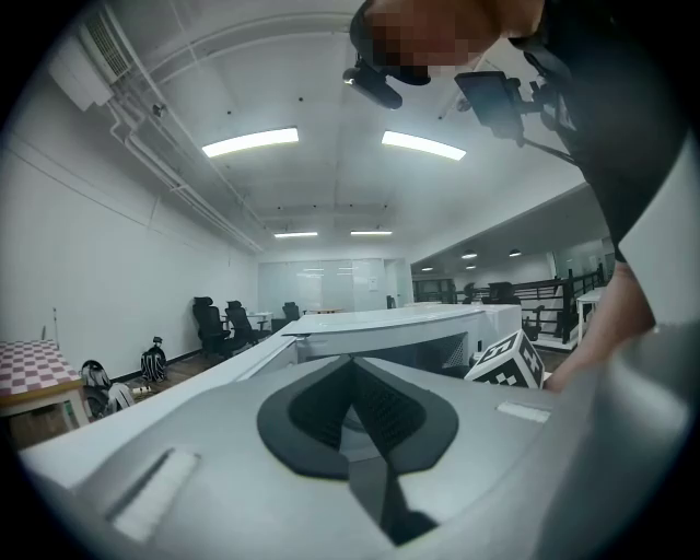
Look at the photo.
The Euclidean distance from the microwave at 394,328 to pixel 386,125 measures 3.3m.
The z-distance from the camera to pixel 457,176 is 3.2m.
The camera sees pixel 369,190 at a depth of 4.2m.
